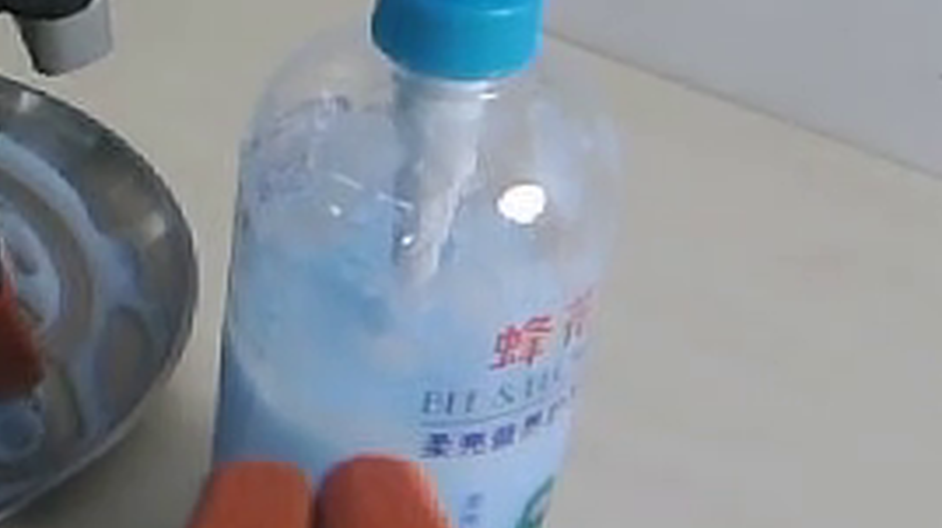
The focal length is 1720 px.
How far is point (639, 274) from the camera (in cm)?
63.0
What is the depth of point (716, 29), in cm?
72.4
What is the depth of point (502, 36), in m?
0.356
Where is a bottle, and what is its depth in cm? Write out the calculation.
Position in the image: (425, 197)
Endpoints: (260, 107), (616, 183)
Span in pixels = sqrt((616 - 260)^2 + (183 - 107)^2) = 364 px
Physical span: about 8.3 cm
Distance = focal length * physical span / span in pixels = 1720 * 8.3 / 364 = 39.2 cm
